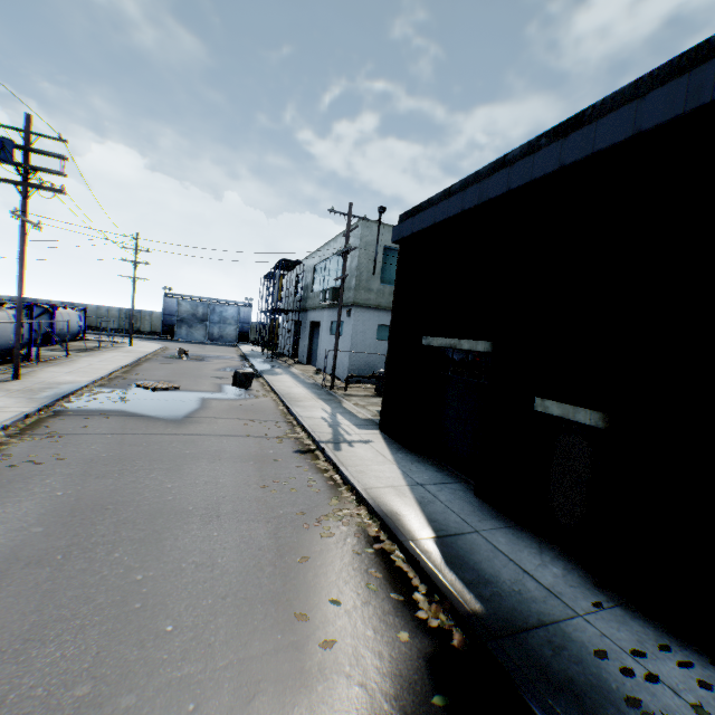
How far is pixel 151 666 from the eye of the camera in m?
3.40

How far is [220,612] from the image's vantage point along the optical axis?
4.11 m

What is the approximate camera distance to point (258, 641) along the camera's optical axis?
3783 mm

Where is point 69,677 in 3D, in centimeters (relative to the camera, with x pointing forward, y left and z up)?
(322, 259, -288)

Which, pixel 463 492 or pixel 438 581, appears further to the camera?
pixel 463 492

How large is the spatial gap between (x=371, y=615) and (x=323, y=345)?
921 inches

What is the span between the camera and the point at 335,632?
3998 millimetres

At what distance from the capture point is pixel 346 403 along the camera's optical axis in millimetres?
16062

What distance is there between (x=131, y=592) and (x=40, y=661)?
0.97 meters

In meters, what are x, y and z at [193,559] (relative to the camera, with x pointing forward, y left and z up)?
(4.97, 2.27, -2.80)

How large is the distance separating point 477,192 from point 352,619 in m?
6.55

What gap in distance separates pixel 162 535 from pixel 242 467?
2.89 metres

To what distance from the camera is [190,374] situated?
20.8m

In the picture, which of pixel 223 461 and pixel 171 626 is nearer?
pixel 171 626

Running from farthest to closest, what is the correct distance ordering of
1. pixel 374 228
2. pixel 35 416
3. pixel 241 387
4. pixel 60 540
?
pixel 374 228
pixel 241 387
pixel 35 416
pixel 60 540

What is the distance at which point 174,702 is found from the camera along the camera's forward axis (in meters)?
3.11

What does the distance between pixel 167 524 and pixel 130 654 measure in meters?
2.38

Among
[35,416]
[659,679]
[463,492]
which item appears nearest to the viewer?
[659,679]

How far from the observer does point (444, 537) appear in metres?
5.82

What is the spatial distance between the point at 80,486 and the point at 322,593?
5.15 metres

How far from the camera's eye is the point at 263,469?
8281 mm

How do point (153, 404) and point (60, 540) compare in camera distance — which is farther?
point (153, 404)

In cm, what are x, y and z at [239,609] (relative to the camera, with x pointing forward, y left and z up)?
(418, 138, -295)
